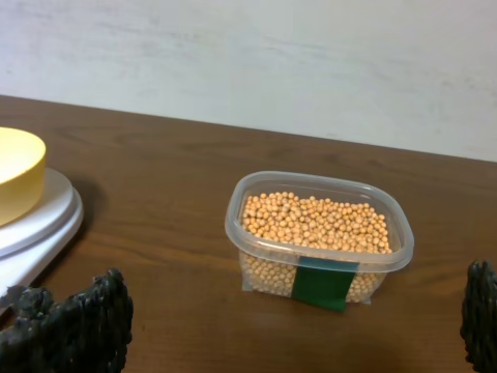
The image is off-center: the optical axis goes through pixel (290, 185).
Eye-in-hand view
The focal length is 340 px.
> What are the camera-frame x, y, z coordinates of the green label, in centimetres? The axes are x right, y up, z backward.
[2.6, -8.3, -27.8]
